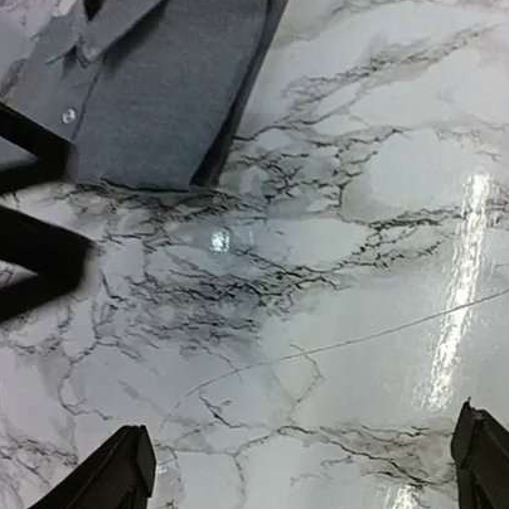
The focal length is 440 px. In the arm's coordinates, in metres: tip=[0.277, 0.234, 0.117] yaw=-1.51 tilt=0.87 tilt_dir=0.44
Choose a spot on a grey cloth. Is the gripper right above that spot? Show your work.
Grey cloth: pixel (136, 76)
Spot straight below the gripper: (383, 413)
Gap right in the image ≈ -0.141 m
Gap up in the image ≈ 0.208 m
Image right, in the arm's axes = (cos(yaw), sin(yaw)) = (cos(-1.51), sin(-1.51)) = (0.061, -0.998)
Image up, in the arm's axes = (-sin(yaw), cos(yaw)) = (0.998, 0.061)
Move = gap right × image right + gap up × image up = -0.141 × (0.061, -0.998) + 0.208 × (0.998, 0.061) = (0.199, 0.153) m
New position = tip + move = (0.277, 0.234) + (0.199, 0.153) = (0.476, 0.387) m
Length of the move = √(0.199² + 0.153²) = 0.251 m
Lined up (within 0.02 m)? 0.251 ≥ 0.02, so no
